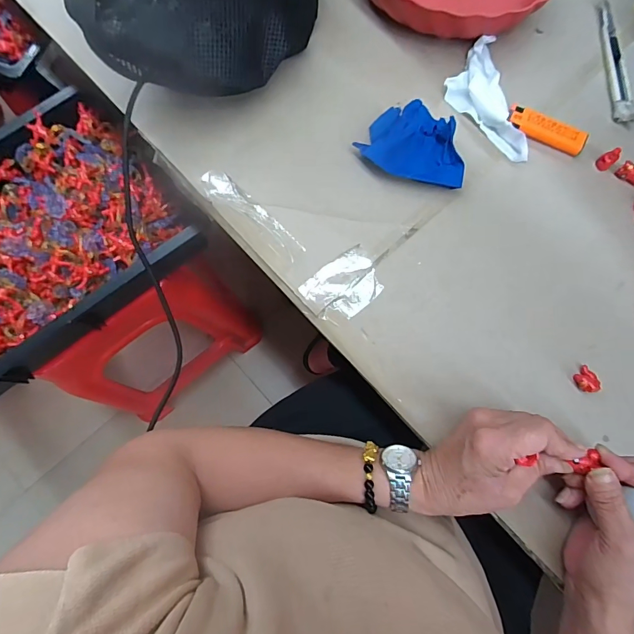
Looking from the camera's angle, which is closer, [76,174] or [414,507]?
[414,507]

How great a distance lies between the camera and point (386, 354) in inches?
14.68

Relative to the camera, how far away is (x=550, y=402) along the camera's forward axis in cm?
35.6

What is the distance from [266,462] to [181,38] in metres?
0.363

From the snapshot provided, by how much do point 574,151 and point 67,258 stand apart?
653 millimetres

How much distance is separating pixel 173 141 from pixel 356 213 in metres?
0.202

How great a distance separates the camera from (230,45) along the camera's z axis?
0.370 m

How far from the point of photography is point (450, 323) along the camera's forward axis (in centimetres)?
37.1

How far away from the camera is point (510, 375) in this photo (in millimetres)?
362

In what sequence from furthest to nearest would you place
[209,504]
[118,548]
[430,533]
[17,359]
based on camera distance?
[17,359], [430,533], [209,504], [118,548]

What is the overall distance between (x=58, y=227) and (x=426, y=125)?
1.770 feet

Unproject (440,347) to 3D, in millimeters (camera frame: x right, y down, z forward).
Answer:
(115, 29, 370)

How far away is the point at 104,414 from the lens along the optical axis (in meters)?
1.173

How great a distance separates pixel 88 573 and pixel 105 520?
0.168 ft

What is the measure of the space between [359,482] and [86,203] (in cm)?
55.8

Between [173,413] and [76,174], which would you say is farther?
[173,413]

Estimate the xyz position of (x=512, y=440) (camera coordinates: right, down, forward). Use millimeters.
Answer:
(139, 88, 277)

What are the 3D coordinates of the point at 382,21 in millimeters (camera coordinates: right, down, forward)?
(72, -323, 450)

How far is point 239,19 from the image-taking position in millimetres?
361

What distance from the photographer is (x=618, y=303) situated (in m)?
0.371

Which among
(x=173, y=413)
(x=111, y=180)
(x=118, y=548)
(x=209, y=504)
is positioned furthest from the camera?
(x=173, y=413)

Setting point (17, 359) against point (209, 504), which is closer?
point (209, 504)

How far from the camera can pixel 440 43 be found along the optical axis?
0.443 metres
